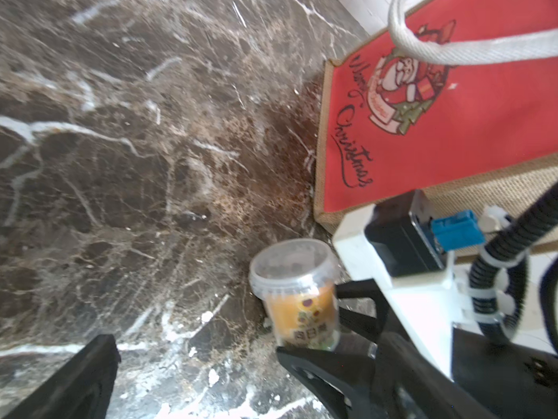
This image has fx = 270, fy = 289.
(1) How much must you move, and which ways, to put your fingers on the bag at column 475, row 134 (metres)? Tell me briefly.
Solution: Approximately 0.190 meters right, 0.032 meters up and 0.157 meters forward.
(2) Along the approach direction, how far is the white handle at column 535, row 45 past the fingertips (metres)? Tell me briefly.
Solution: 0.142 meters in the pointing direction.
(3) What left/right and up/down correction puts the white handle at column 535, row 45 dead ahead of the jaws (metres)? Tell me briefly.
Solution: 0.197 meters right and 0.093 meters up, roughly.
